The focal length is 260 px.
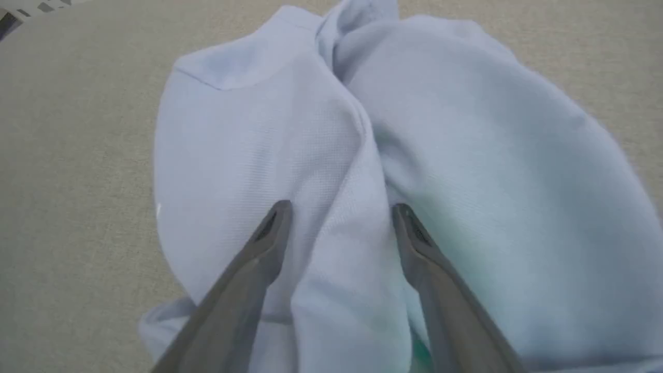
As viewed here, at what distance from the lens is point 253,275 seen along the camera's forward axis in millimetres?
74

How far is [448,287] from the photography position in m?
0.069

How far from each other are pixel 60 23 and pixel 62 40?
6.7cm

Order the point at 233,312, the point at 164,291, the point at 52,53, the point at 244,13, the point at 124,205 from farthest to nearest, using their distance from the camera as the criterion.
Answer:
the point at 52,53, the point at 244,13, the point at 124,205, the point at 164,291, the point at 233,312

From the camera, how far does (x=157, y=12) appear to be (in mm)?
289

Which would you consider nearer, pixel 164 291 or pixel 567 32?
pixel 164 291

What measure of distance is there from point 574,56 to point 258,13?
270 mm

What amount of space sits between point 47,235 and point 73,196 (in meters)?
0.036

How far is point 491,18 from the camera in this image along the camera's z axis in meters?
0.200

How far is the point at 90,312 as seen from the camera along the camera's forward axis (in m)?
0.164

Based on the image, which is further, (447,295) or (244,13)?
(244,13)

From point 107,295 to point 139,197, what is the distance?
2.69 inches

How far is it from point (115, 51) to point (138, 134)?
0.144 m

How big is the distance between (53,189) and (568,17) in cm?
44.5

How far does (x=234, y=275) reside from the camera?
2.86 inches

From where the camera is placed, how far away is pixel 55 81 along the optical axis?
26.6cm

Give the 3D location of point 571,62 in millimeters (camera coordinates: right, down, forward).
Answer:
(169, -86, 172)

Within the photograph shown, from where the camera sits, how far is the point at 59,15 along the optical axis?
0.359 meters

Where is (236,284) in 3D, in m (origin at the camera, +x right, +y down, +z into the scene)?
(-0.026, 0.028, 0.071)

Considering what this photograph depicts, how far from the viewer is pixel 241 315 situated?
0.065m

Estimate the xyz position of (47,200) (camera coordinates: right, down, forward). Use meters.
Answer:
(-0.237, 0.013, 0.201)

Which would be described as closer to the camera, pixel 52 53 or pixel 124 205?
pixel 124 205

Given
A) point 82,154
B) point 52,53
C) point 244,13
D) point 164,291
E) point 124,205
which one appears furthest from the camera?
point 52,53
